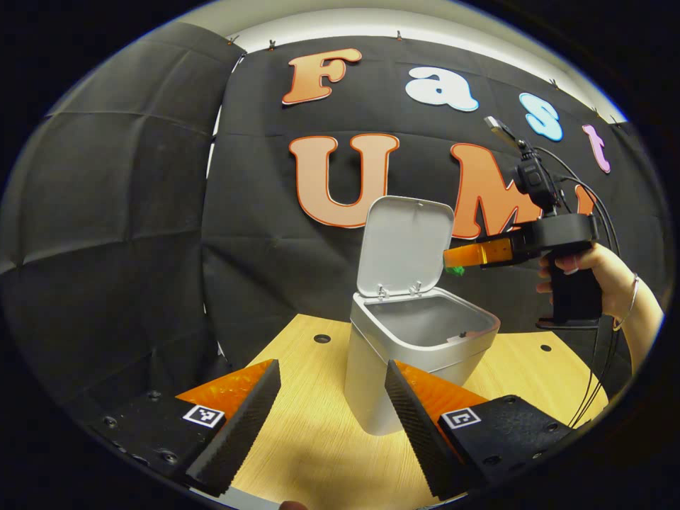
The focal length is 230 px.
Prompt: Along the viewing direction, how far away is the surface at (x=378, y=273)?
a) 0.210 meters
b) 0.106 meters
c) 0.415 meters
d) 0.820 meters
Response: c

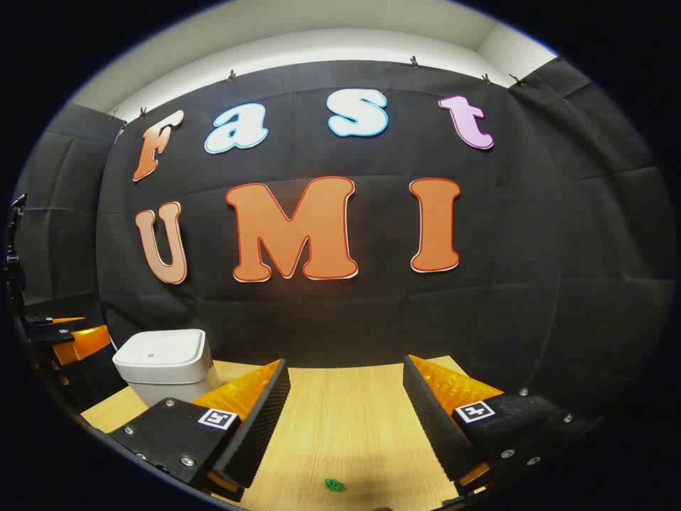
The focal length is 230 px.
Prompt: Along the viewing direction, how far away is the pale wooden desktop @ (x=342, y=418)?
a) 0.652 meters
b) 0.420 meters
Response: b

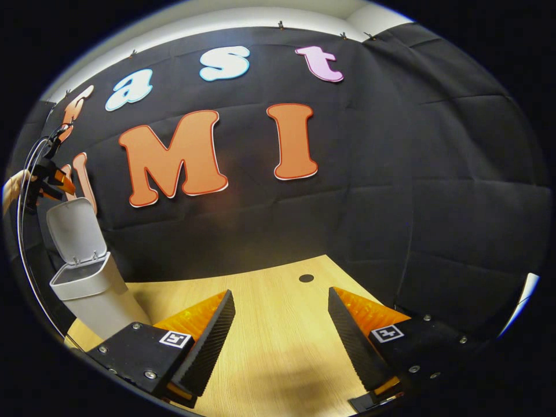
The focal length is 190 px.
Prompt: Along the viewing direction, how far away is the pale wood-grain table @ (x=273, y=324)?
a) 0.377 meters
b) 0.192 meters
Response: a

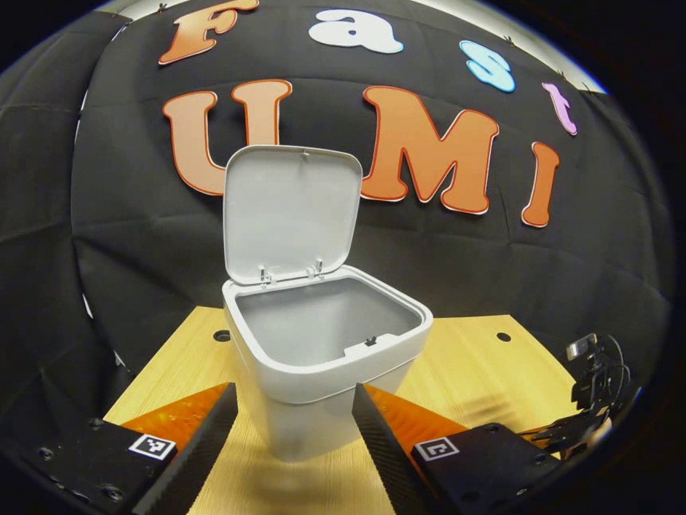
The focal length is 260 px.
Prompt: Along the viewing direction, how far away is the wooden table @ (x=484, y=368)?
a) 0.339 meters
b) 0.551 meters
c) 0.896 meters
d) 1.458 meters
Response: b

